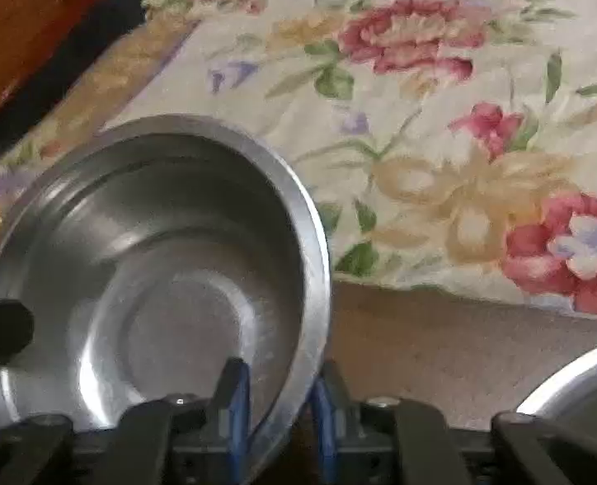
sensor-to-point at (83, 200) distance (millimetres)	189
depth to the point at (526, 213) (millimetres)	624
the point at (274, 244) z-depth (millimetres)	177
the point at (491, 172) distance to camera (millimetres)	684
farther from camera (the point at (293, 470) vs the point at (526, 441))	point at (293, 470)
